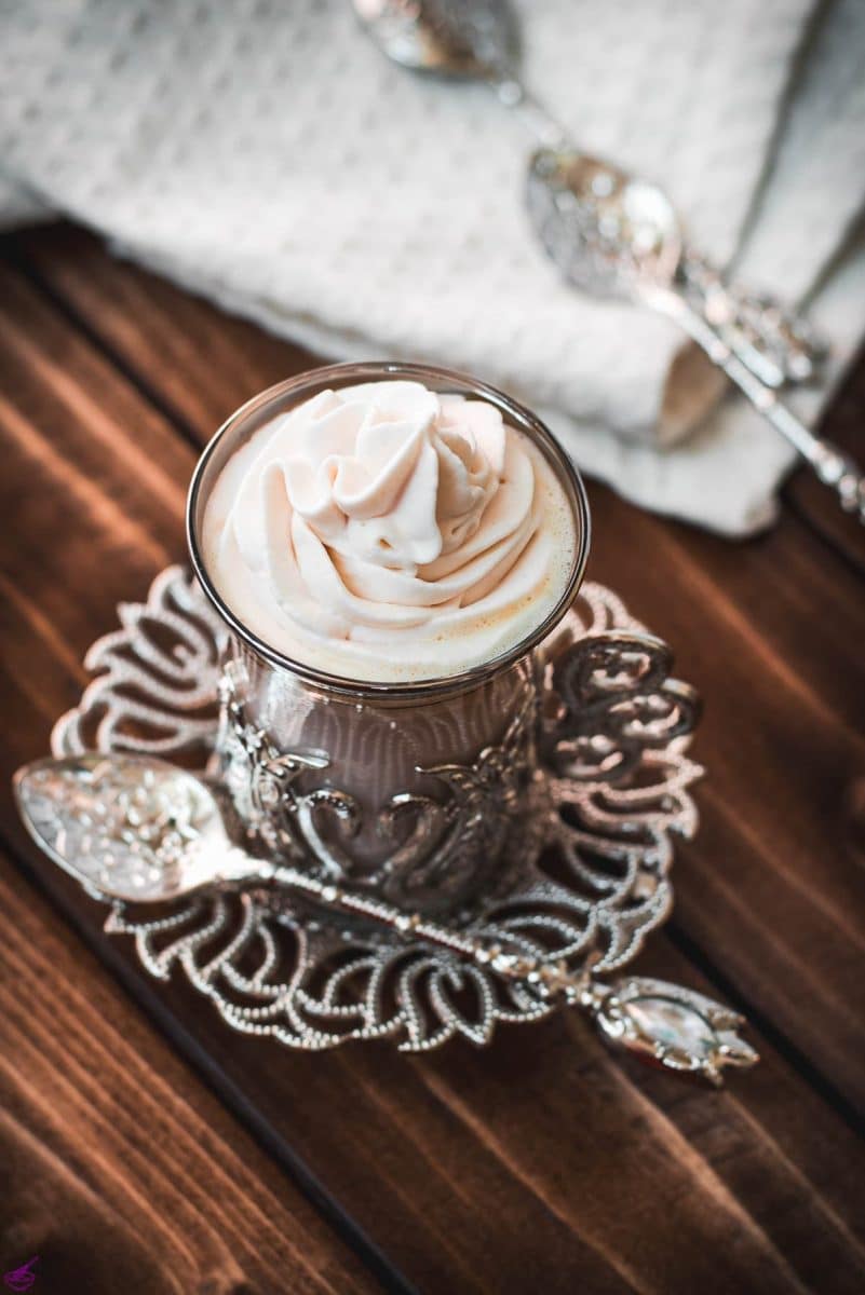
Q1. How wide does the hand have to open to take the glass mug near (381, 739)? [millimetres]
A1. 51 millimetres

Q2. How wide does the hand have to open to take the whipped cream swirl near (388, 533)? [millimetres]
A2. 54 millimetres

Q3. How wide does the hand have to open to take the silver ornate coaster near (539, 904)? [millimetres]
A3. 107 millimetres

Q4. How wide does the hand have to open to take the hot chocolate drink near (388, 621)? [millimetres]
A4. 51 millimetres

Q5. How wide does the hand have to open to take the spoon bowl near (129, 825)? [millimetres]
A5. 25 millimetres

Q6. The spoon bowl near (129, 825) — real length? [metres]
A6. 0.044 metres

